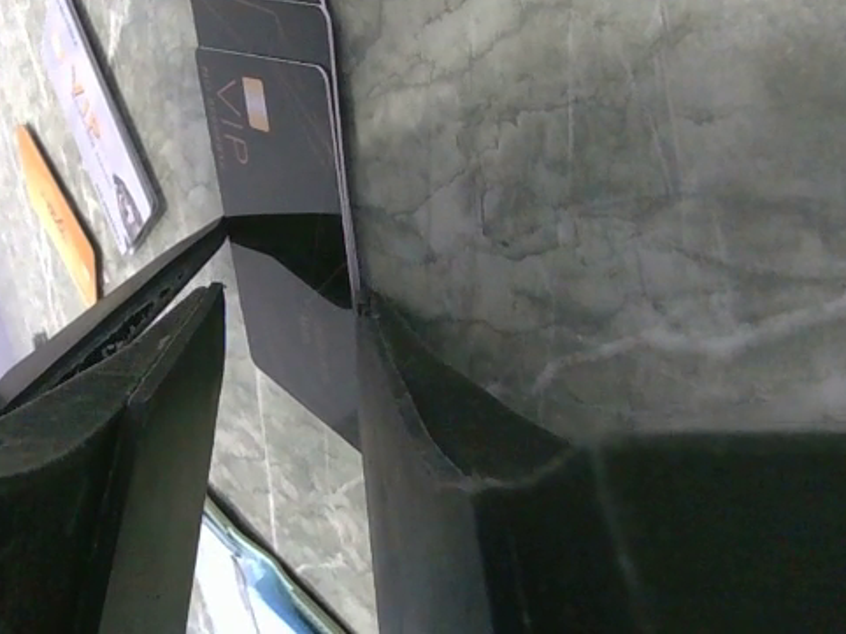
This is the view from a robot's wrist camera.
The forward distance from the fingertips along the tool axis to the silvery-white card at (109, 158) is 9.8 centimetres.
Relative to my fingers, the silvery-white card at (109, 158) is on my left.
